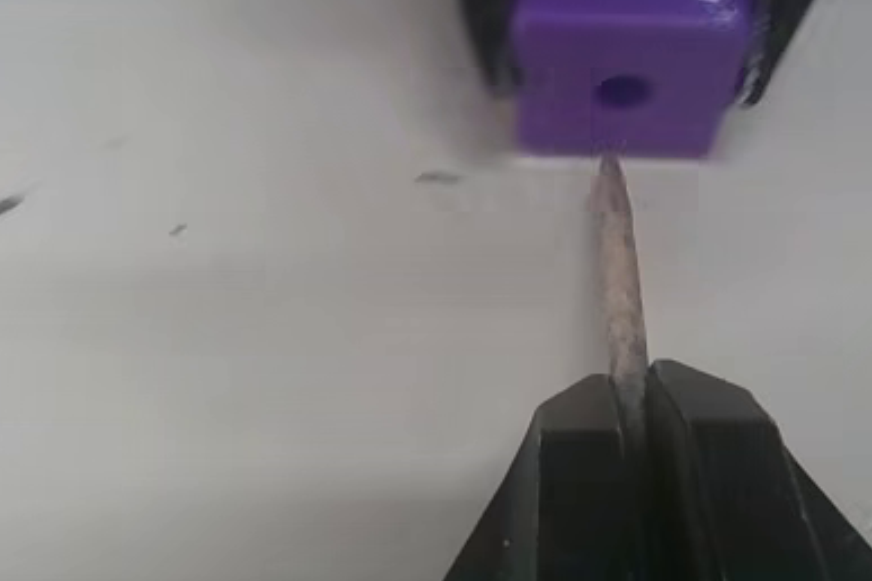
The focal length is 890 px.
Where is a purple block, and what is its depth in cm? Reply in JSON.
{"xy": [632, 10], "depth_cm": 9.9}
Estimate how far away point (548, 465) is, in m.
0.07
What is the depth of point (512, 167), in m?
0.12
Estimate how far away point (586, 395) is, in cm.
8.8
